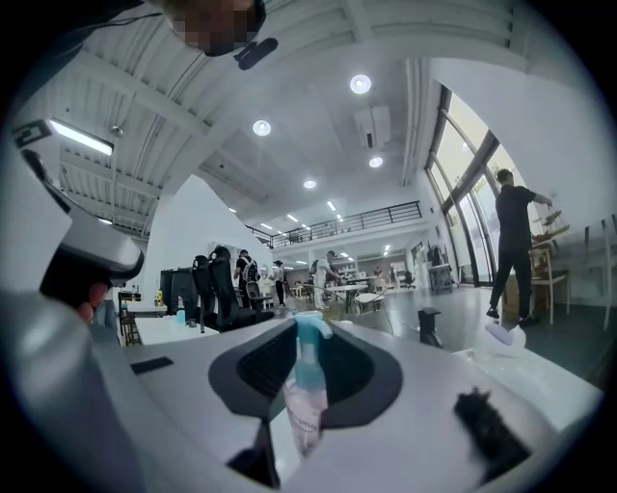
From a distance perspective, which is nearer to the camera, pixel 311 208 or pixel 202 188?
pixel 202 188

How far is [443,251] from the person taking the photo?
3.789 m

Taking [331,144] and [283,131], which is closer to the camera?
[283,131]

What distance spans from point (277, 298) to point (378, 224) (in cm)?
503.6

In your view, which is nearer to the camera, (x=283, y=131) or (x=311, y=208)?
(x=283, y=131)

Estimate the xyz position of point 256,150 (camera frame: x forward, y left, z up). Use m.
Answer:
(4.688, 2.130, 3.711)

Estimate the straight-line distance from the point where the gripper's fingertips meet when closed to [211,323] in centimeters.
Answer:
198.5

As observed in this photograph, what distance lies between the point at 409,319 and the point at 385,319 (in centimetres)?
39.4

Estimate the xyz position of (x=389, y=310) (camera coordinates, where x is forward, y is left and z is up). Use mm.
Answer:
(2638, -1579, -1284)

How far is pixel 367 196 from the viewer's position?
21.008 ft

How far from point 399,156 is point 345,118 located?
2.696 meters

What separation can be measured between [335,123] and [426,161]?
3.533 meters

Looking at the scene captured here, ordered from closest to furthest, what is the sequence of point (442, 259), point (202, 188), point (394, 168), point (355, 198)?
point (202, 188) < point (442, 259) < point (394, 168) < point (355, 198)

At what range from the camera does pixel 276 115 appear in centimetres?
342.7

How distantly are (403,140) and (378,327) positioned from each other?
6.022 metres

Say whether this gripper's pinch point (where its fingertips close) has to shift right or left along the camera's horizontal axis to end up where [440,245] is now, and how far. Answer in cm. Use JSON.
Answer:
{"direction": "right", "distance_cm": 436.3}

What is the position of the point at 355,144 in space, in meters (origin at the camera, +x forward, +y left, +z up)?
(4.577, -1.560, 3.827)

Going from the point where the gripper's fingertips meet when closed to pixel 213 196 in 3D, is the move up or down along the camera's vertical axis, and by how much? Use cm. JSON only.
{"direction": "up", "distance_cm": 151.3}

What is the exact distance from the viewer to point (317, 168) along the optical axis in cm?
570.7

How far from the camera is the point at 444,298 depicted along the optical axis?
251.4cm

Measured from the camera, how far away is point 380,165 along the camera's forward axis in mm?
5287

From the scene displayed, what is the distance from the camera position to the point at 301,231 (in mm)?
7490

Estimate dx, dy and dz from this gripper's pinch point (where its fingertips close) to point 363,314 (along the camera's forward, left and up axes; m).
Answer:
(2.556, -1.024, -1.275)

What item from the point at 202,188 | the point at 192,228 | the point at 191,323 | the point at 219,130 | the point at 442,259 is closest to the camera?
the point at 191,323

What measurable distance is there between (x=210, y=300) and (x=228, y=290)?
66.0 centimetres

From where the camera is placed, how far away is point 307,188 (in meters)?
6.852

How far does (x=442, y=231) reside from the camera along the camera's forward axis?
3.850m
